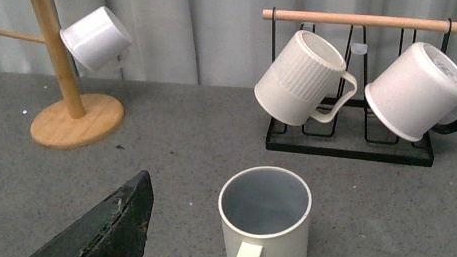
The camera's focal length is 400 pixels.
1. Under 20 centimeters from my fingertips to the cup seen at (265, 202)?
No
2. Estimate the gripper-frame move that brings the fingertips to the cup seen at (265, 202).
1.8 centimeters to the left; 21.6 centimeters down; 20.4 centimeters forward
